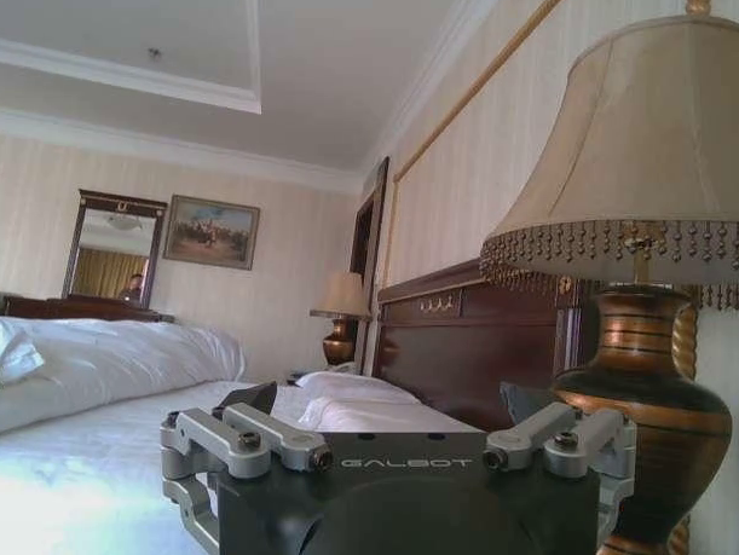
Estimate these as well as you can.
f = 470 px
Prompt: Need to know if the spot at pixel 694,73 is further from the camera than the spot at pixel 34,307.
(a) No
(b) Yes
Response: a

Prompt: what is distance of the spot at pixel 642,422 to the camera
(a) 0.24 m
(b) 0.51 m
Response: b

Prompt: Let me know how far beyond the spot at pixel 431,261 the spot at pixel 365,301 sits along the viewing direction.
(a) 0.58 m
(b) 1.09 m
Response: b

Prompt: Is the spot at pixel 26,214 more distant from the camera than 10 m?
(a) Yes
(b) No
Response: b

